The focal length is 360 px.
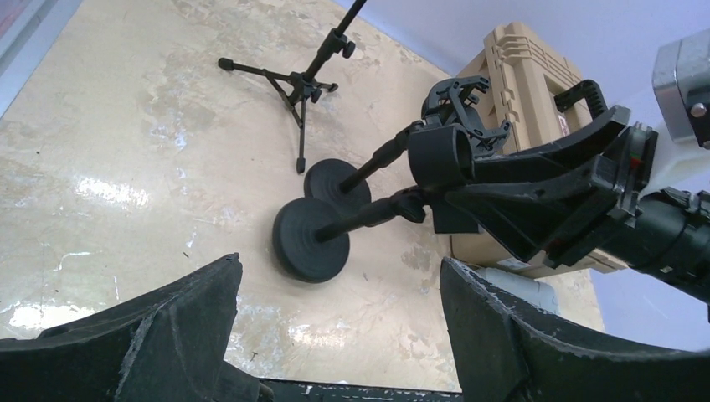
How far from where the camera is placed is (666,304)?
75.7 centimetres

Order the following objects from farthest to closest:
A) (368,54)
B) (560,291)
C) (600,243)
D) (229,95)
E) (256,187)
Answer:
1. (560,291)
2. (368,54)
3. (229,95)
4. (256,187)
5. (600,243)

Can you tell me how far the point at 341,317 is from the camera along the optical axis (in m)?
0.469

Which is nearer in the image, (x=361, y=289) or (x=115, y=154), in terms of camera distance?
(x=115, y=154)

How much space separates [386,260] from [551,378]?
0.487 m

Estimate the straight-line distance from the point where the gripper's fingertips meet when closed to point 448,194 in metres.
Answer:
0.166

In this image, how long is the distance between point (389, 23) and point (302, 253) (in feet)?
1.994

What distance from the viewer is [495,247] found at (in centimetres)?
56.6

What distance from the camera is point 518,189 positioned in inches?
9.73

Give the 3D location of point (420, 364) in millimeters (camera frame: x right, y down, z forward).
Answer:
(85, 227, 507)

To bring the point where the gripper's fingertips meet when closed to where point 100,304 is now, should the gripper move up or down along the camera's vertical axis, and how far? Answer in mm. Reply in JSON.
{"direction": "down", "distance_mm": 70}

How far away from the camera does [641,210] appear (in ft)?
0.693

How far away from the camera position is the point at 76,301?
0.326 metres

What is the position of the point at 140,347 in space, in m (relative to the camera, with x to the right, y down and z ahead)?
(-0.047, 0.031, 0.077)

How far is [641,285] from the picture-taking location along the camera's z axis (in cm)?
80.1

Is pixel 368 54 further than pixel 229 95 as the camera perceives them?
Yes

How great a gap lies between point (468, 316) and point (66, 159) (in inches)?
16.96

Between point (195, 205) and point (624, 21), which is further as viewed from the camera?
point (624, 21)

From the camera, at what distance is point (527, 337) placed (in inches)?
2.87

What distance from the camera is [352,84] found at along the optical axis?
0.666 meters

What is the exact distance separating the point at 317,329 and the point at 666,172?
1.232 feet

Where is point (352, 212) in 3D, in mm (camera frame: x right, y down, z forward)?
(-13, 12, 528)

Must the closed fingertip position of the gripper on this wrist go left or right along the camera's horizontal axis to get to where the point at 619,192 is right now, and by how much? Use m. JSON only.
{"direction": "right", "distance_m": 0.148}

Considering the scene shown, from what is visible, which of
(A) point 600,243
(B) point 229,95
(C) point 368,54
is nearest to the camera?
(A) point 600,243

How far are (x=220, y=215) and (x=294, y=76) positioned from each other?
0.714ft

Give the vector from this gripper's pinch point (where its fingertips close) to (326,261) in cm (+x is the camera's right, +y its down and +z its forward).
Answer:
(-3.4, 4.8, 30.3)

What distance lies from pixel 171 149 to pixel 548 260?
418 mm
